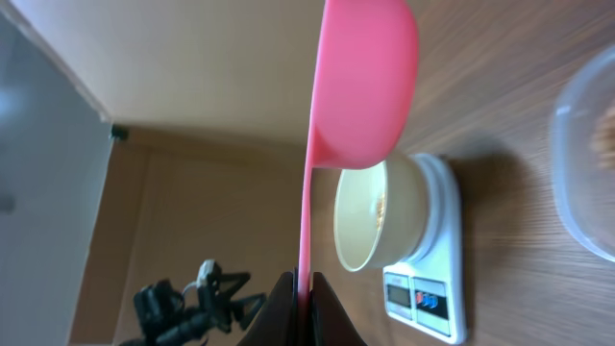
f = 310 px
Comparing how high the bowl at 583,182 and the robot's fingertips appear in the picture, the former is higher.
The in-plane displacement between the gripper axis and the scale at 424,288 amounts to 14.1 centimeters right and 20.7 centimeters down.
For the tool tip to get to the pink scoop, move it 2.2 centimeters right, 6.7 centimeters up and 4.6 centimeters forward.
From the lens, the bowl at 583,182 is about 16.9 centimeters away.
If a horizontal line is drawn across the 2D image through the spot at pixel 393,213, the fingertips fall below it.
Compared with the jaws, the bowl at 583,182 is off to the right.
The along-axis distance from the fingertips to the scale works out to 20.6 centimeters.
